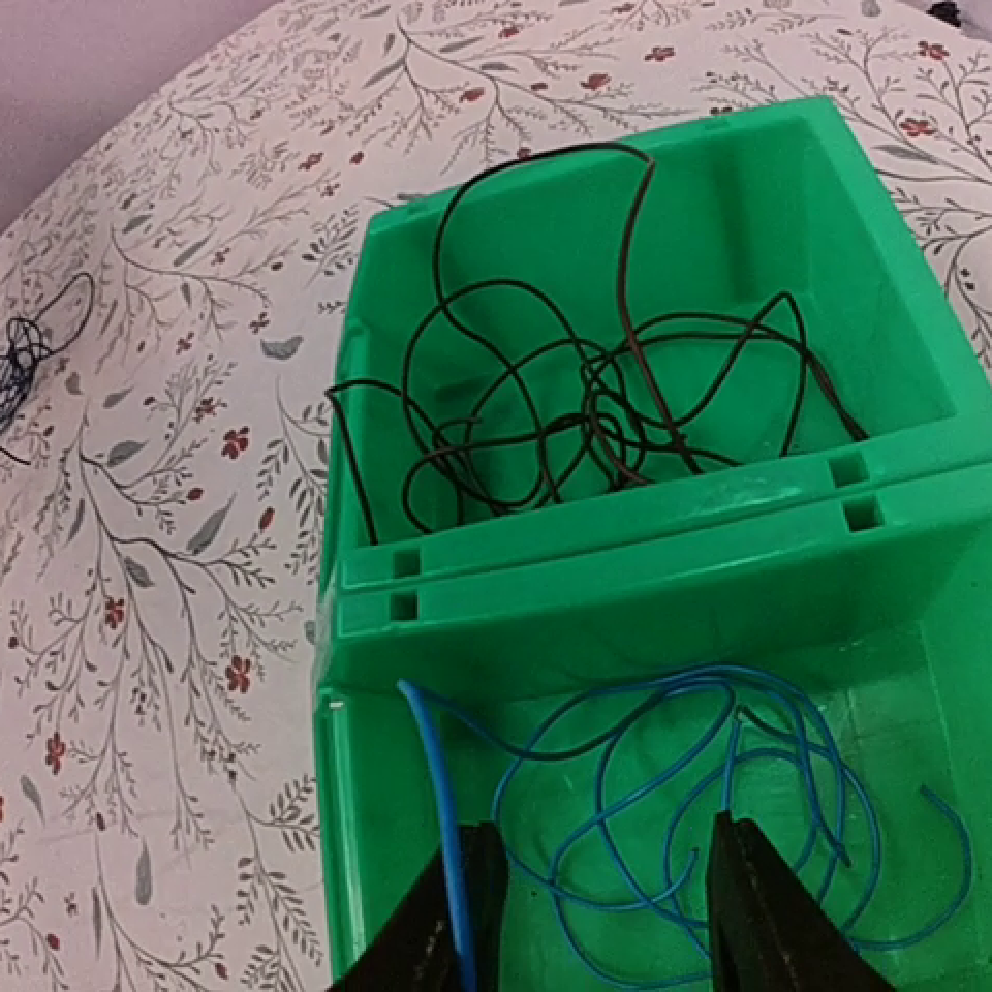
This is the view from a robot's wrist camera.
The horizontal and vertical correction to target the green three-part plastic bin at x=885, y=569 is 0.06 m right and 0.02 m up.
